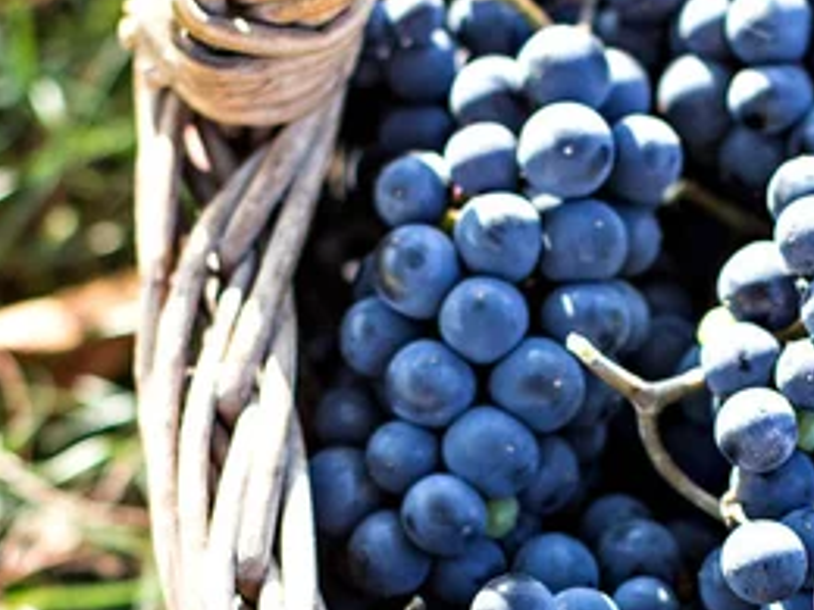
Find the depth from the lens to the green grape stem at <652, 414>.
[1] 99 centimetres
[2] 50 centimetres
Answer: [2] 50 centimetres
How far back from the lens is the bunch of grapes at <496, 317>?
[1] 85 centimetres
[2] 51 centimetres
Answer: [2] 51 centimetres
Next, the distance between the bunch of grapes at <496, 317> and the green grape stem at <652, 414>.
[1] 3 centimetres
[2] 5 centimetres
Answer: [1] 3 centimetres
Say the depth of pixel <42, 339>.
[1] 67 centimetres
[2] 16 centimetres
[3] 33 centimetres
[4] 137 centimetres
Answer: [1] 67 centimetres
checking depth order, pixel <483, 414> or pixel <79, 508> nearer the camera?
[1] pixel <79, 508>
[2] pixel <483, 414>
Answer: [2] pixel <483, 414>
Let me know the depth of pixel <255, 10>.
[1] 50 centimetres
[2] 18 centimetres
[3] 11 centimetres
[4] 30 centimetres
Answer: [1] 50 centimetres
